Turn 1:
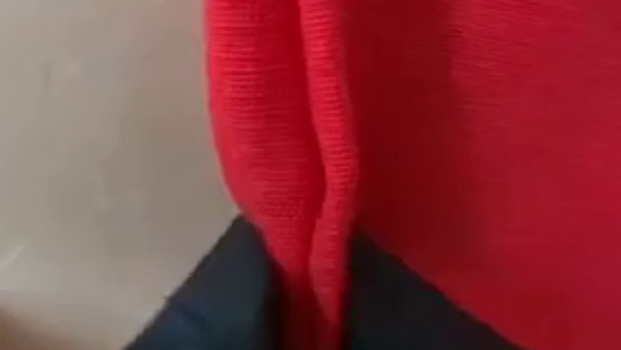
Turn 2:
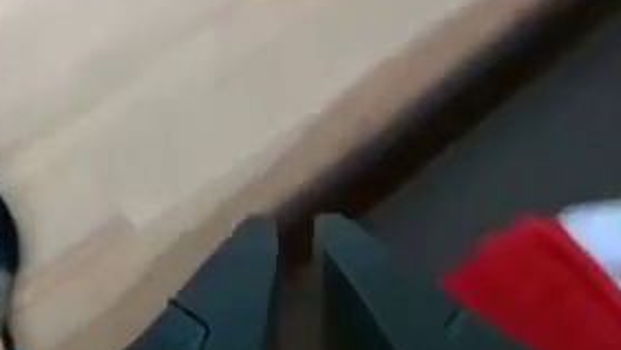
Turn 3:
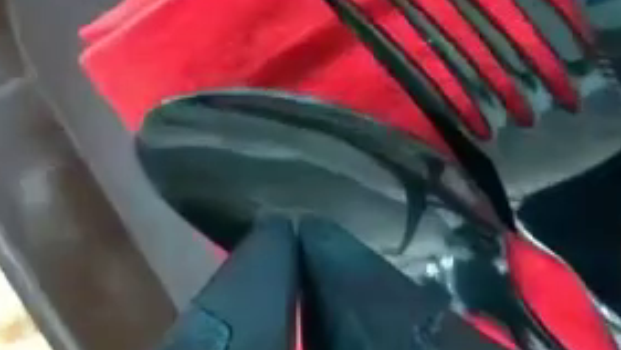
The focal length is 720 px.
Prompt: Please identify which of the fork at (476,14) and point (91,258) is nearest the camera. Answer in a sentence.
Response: Between the fork at (476,14) and point (91,258), the lens is nearest to the fork at (476,14).

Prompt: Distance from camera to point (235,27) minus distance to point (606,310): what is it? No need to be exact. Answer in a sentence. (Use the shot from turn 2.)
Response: Seen from the camera, point (235,27) lies further off than point (606,310) by about 0.06 m.

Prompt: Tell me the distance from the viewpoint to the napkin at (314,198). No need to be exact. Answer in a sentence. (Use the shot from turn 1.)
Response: The napkin at (314,198) has a depth from the camera of 0.10 m.

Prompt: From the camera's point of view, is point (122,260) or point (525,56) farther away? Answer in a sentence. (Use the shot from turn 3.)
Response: Ranking point (525,56) and point (122,260) by depth, the farther comes out as point (122,260).

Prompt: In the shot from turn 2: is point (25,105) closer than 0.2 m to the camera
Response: no

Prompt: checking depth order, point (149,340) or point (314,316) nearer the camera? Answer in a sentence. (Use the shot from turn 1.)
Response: Out of point (149,340) and point (314,316), closest to the camera is point (149,340).

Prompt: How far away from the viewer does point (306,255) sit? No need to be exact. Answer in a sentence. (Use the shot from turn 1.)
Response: The distance between the lens and point (306,255) is 0.10 m.

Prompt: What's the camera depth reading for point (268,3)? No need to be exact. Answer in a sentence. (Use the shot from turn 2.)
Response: The distance between the lens and point (268,3) is 0.34 m.

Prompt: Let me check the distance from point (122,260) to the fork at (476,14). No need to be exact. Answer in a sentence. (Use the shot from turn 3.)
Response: The segment joining point (122,260) and the fork at (476,14) has a length of 0.10 m.

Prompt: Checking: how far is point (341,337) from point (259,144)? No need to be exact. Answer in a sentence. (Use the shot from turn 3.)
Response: Point (341,337) and point (259,144) are 0.04 m apart.

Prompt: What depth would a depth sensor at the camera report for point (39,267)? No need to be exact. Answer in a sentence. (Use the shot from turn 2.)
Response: Point (39,267) is at a depth of 0.31 m.

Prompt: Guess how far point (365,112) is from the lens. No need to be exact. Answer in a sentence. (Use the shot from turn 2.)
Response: Relative to the camera, point (365,112) sits at a depth of 0.32 m.

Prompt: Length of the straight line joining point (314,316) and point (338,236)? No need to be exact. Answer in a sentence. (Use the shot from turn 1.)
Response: The vector from point (314,316) to point (338,236) has a length of 0.01 m.

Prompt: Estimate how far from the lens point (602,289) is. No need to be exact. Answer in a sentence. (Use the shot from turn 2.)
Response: The range from the camera to point (602,289) is 0.28 m.

